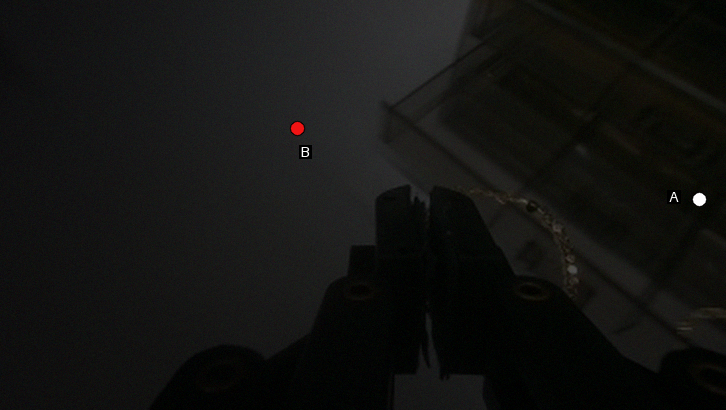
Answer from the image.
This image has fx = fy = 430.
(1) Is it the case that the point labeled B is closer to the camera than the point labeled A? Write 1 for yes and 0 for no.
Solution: 0
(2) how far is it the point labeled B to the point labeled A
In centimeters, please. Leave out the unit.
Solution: 22.7
